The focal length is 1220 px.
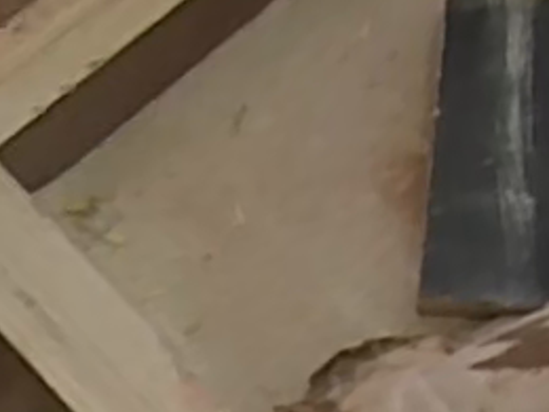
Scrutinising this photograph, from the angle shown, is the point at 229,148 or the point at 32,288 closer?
the point at 32,288

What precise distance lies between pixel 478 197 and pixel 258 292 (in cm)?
8.6

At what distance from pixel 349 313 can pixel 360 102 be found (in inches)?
3.37

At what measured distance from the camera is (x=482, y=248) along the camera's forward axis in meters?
0.41

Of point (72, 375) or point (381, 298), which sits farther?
point (381, 298)

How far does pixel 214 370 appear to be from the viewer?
1.407 ft

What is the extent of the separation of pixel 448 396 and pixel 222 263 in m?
0.12

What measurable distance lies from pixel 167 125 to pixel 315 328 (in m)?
0.10

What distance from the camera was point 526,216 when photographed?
418mm

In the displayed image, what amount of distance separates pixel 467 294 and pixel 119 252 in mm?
128

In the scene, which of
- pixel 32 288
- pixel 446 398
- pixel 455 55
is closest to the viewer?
pixel 446 398

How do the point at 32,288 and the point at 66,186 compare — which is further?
the point at 66,186

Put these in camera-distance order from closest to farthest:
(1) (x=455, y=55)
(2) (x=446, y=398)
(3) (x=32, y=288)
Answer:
(2) (x=446, y=398), (3) (x=32, y=288), (1) (x=455, y=55)

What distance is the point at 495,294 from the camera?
0.41 meters

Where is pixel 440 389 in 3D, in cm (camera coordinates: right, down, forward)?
(5.0, 5.6, 36.7)

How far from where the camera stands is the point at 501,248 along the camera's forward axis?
413mm

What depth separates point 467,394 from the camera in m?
0.36

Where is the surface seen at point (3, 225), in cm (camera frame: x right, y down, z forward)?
(-8.8, 0.7, 41.2)

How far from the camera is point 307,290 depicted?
0.44 metres

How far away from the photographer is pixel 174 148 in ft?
1.53

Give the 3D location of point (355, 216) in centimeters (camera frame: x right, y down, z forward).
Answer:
(3.0, 0.4, 44.7)

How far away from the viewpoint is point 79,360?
0.39 metres

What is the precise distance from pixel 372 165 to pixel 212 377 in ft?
0.32
